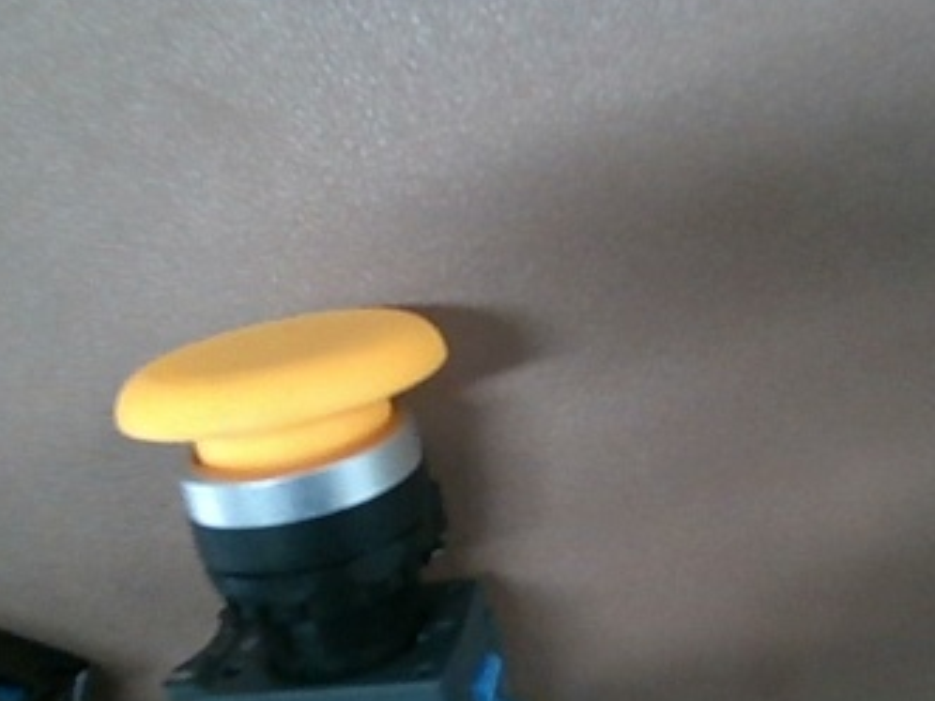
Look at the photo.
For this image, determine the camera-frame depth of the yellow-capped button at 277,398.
It's roughly 0.113 m from the lens.

